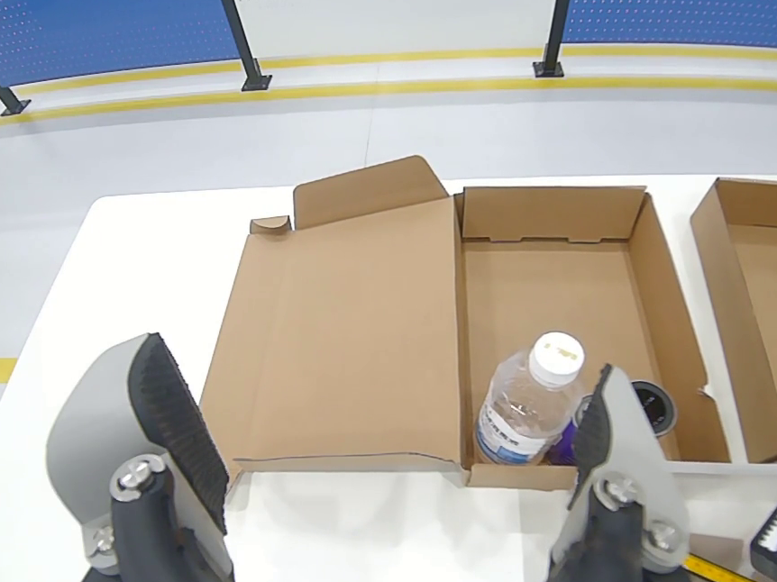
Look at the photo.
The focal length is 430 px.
**Question:** Quick check: width of the white cap seen at (558, 357)?
**Answer:** The breadth of the white cap seen at (558, 357) is about 30 mm.

**Question:** From where this photo was taken, how far away is the white cap seen at (558, 357)?
**Answer:** The distance between the camera and the white cap seen at (558, 357) comes out to 262 mm.

